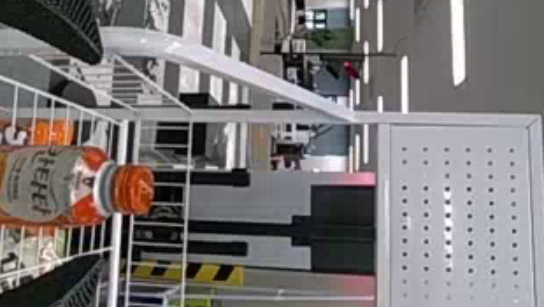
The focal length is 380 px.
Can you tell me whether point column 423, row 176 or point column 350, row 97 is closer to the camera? point column 423, row 176
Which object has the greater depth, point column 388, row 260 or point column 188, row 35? point column 188, row 35
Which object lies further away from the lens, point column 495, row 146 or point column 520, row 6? point column 520, row 6
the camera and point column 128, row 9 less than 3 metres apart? yes
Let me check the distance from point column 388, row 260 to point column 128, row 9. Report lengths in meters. 2.30 metres
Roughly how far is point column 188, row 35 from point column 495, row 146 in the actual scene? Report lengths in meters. 3.29 metres
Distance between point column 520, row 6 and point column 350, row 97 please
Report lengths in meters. 5.38 metres
